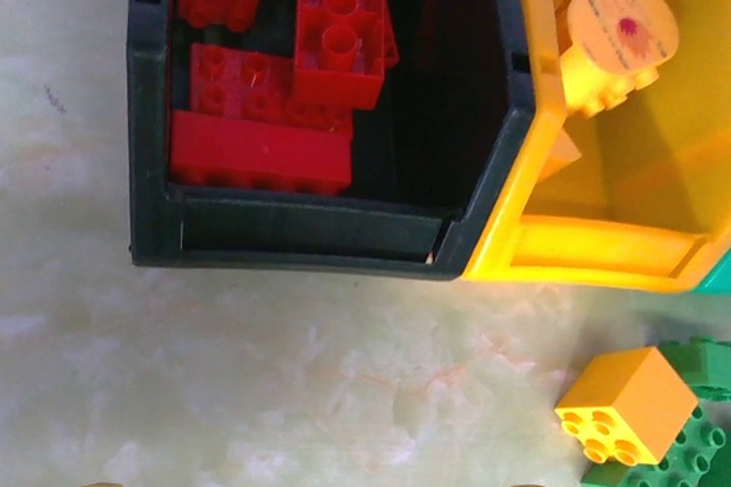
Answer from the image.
<question>so is the red bricks more than 7cm from the fingertips in a straight line or what?</question>
<answer>yes</answer>
<question>Judging by the image, which way, down or up, should the red bricks go to reach the loose orange block seen at (626, 407)?</question>
<answer>down</answer>
<question>Judging by the photo, is the red bricks more to the left or more to the right than the loose orange block seen at (626, 407)?</question>
<answer>left</answer>
<question>Moving 4cm along the pointing direction, do the gripper's fingertips undershoot the loose orange block seen at (626, 407)?</question>
<answer>yes</answer>
